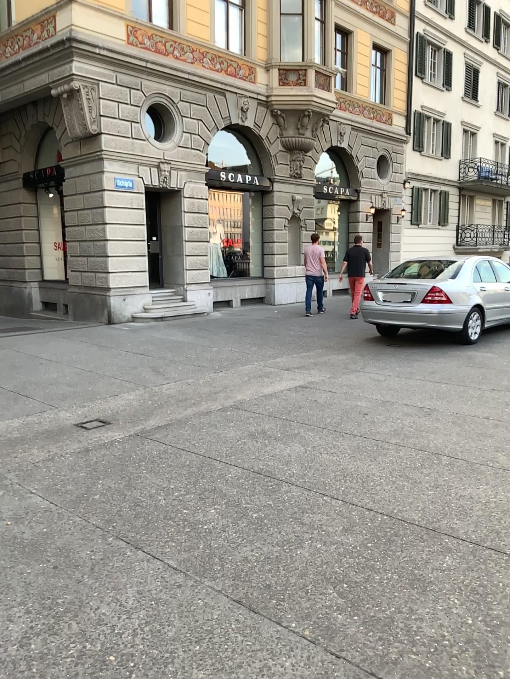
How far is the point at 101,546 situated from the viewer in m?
2.89

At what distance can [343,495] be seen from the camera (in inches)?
135

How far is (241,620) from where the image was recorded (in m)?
2.28

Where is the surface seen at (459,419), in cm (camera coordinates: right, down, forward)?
(173, 70, 483)

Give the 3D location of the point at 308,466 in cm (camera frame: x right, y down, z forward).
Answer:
(36, 89, 392)

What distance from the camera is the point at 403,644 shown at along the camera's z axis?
2.12m

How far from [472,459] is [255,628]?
2.31 meters

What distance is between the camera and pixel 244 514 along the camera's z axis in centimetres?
320

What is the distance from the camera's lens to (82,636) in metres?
2.22

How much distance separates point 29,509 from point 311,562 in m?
1.73

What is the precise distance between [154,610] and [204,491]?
1198 millimetres

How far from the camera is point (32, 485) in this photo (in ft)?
12.1

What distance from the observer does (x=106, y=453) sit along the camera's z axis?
13.9ft

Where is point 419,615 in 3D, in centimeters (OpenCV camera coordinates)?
(66, 112, 229)

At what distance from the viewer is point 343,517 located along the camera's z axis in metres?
3.15
